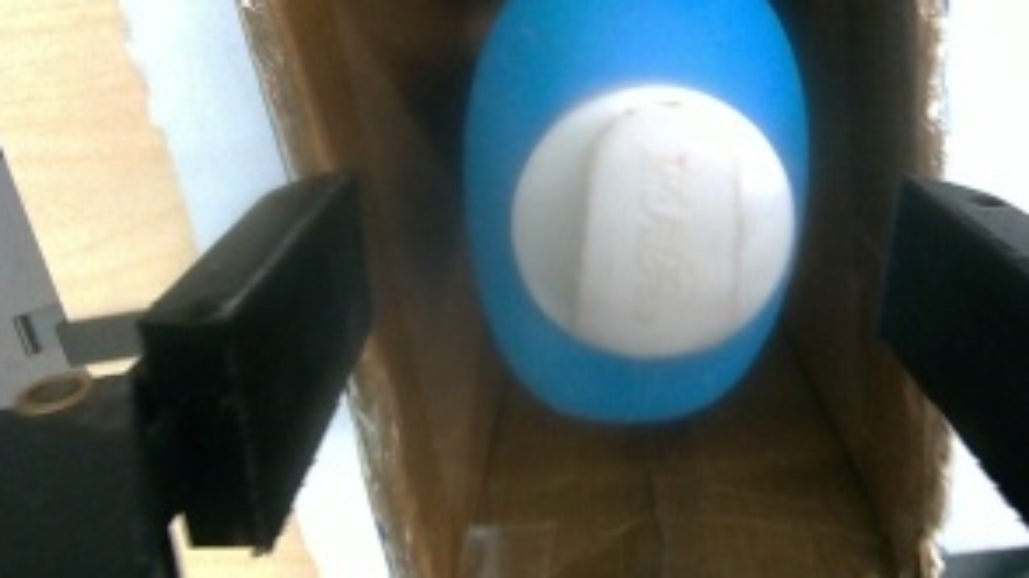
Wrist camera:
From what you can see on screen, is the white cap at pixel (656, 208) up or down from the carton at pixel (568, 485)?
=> Up.
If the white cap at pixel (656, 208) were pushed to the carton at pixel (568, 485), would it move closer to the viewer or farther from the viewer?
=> Farther.
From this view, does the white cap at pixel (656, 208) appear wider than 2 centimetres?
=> Yes.
